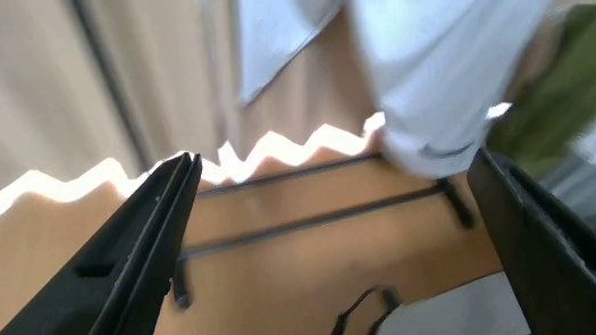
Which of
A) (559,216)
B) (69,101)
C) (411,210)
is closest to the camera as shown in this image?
(559,216)

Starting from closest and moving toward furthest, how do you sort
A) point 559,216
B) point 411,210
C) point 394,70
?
point 559,216 → point 394,70 → point 411,210

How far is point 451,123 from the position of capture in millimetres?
682

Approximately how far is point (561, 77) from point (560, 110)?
0.06 meters

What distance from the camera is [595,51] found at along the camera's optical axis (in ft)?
2.03

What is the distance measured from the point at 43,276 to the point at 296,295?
0.58 meters

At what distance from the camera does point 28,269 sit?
84.9 centimetres

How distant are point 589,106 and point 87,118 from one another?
1.01m

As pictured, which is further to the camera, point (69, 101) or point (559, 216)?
point (69, 101)

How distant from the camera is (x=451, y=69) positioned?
601mm

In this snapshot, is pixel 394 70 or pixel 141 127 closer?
pixel 394 70

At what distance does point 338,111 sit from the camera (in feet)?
3.32

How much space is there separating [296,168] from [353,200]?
18.6 centimetres

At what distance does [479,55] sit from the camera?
56.6 centimetres

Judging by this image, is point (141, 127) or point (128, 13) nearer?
point (128, 13)

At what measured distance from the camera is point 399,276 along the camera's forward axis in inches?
34.63

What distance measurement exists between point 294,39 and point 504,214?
0.69 metres

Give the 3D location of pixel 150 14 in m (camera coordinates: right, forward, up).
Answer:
(-0.279, 0.707, 0.290)

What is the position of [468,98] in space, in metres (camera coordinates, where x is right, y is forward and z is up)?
(0.293, 0.631, 0.120)

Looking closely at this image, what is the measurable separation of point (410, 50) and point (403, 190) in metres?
0.52

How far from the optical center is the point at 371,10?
579 mm

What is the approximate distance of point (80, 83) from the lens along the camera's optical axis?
0.75m

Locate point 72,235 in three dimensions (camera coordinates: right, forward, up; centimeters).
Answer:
(-55.7, 90.7, -16.8)
